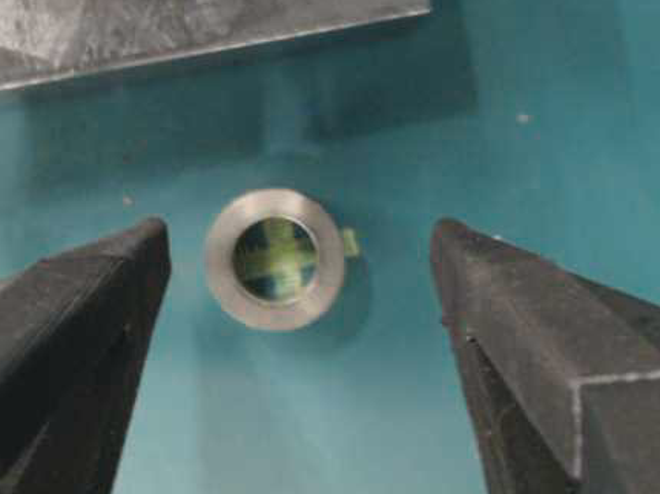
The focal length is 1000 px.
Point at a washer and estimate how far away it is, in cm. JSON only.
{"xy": [270, 256], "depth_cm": 18.4}
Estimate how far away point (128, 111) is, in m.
0.184
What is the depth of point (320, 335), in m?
0.186
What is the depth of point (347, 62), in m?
0.184
